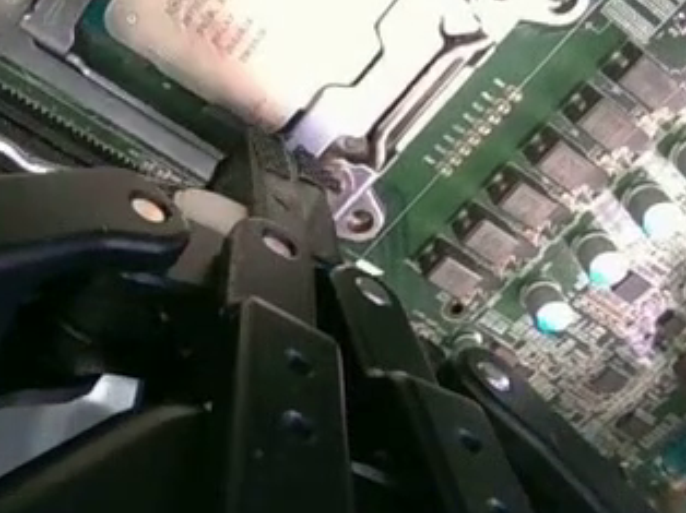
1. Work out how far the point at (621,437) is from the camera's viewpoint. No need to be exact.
0.22 meters.
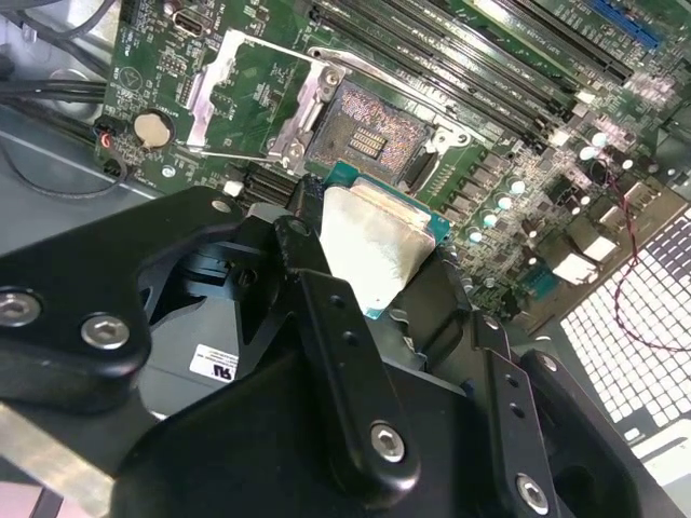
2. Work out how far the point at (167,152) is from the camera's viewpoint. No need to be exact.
0.26 meters.
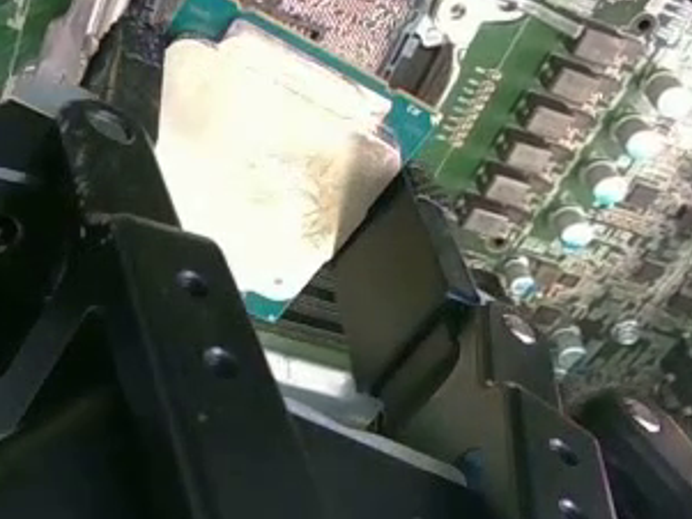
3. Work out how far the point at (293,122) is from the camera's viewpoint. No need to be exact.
0.14 meters.
